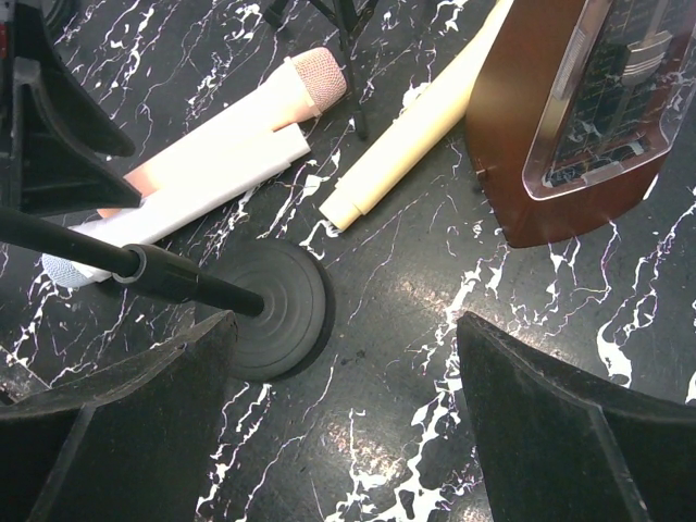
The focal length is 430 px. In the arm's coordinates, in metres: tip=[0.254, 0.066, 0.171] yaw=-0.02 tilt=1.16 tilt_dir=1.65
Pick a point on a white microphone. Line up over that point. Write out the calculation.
White microphone: pixel (228, 173)
Where the gripper would land: (398, 355)
Offset right in the picture ~ -0.125 m
Offset up in the picture ~ 0.141 m
Picture right, in the arm's axes = (cos(yaw), sin(yaw)) = (cos(-0.02), sin(-0.02)) = (1.000, -0.020)
Picture up, in the arm's axes = (-sin(yaw), cos(yaw)) = (0.020, 1.000)
Move = offset right * picture right + offset up * picture up = -0.125 * (1.000, -0.020) + 0.141 * (0.020, 1.000) = (-0.122, 0.143) m
Goal = tip + move = (0.254, 0.066) + (-0.122, 0.143) = (0.132, 0.209) m
Length of the move = sqrt((-0.122)**2 + 0.143**2) = 0.188 m
Lined up before the move (within 0.02 m)? 0.188 >= 0.02, so no
